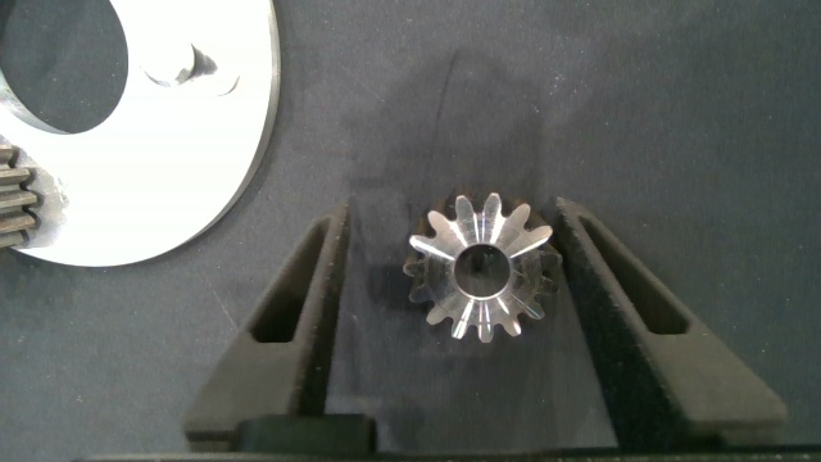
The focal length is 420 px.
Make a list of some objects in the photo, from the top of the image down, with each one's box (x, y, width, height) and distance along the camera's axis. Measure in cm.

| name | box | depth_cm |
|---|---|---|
| round metal plate | [0, 0, 280, 267] | 13.1 |
| silver metal gear | [0, 145, 38, 104] | 13.1 |
| silver metal gear | [404, 194, 157, 149] | 11.3 |

